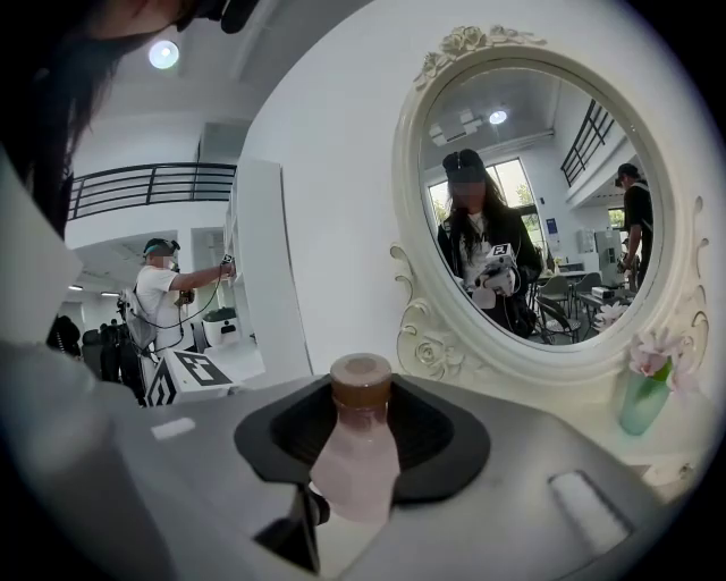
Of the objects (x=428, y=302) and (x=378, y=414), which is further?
(x=428, y=302)

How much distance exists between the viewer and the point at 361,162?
1.359ft

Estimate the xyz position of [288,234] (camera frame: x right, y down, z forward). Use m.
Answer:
(-0.399, -0.299, 0.848)

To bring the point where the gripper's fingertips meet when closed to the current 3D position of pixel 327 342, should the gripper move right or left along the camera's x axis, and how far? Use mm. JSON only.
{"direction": "left", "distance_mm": 150}

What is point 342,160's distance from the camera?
469 millimetres

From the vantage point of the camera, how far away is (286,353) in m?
0.801

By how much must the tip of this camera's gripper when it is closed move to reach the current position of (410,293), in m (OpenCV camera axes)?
(0.102, -0.047, 0.235)

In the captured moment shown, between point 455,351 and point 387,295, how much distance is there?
21.3cm

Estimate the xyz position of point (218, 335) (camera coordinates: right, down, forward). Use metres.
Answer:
(-1.559, 0.485, 1.486)

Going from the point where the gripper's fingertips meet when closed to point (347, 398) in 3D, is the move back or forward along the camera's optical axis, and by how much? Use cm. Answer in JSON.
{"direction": "back", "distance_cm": 2.2}

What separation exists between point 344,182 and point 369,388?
0.560 meters

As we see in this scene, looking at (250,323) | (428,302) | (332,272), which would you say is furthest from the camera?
(250,323)

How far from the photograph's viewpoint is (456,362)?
291 millimetres

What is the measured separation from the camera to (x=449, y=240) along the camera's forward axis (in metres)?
0.284

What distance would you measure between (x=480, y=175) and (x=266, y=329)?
928 millimetres

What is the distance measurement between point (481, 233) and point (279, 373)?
3.144 feet

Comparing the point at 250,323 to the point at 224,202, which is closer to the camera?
the point at 250,323

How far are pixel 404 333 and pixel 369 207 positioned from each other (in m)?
0.331

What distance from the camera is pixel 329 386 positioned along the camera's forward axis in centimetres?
9.0

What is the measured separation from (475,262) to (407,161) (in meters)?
0.231

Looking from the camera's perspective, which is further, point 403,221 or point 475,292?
point 403,221

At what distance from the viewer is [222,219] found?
2269mm

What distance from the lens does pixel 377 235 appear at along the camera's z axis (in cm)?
43.0

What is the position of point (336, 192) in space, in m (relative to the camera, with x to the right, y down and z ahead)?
(-0.089, -0.323, 0.516)

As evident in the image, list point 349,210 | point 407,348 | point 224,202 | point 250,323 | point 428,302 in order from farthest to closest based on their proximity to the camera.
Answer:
1. point 224,202
2. point 250,323
3. point 349,210
4. point 407,348
5. point 428,302

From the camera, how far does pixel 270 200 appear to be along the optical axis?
79.6 cm

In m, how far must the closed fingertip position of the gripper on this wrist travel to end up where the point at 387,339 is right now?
0.379
